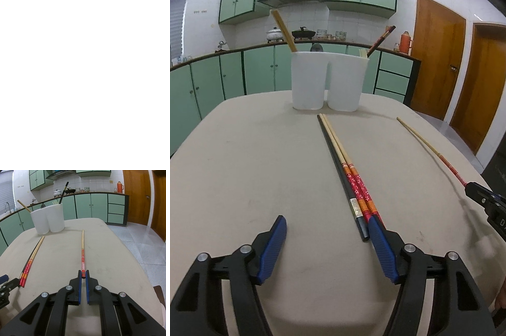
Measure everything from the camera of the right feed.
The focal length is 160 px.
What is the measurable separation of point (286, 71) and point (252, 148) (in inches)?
72.07

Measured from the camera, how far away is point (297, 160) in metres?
0.185

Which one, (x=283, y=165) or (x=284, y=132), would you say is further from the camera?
(x=284, y=132)

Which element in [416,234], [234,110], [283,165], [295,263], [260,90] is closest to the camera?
[295,263]

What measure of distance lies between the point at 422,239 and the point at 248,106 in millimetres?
407

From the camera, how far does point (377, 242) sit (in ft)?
0.312

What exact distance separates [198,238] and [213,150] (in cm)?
14.3

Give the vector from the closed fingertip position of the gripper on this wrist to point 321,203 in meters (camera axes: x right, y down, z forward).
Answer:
(-0.006, -0.008, 0.015)

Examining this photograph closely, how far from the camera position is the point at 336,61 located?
246 mm

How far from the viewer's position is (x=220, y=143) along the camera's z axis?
197 mm

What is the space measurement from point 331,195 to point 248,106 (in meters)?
0.311

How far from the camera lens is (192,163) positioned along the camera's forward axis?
157 millimetres

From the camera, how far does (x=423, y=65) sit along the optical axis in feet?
5.651

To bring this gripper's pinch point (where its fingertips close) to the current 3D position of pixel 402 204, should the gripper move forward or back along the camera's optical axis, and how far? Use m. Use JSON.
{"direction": "forward", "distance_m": 0.026}

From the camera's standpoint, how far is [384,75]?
150.2 cm

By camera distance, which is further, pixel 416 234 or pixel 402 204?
pixel 402 204

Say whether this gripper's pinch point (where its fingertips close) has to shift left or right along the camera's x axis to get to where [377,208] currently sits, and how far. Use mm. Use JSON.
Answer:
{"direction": "right", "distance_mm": 47}

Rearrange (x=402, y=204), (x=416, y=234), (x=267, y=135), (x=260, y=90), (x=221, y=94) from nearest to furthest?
1. (x=416, y=234)
2. (x=402, y=204)
3. (x=267, y=135)
4. (x=221, y=94)
5. (x=260, y=90)

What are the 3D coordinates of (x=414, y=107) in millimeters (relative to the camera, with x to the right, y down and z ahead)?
(1223, -968, 2206)

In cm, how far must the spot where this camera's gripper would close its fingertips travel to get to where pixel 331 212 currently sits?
1.0

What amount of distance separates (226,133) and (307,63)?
0.190 metres

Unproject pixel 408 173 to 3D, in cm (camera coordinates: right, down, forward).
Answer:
(9.4, 0.6, 19.5)

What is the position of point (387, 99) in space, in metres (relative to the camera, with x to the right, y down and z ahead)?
(0.164, -0.222, 0.464)

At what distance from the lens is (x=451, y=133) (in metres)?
1.847

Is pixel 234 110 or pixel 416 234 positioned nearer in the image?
pixel 416 234

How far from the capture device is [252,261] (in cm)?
6.3

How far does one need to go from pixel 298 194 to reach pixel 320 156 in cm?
6.4
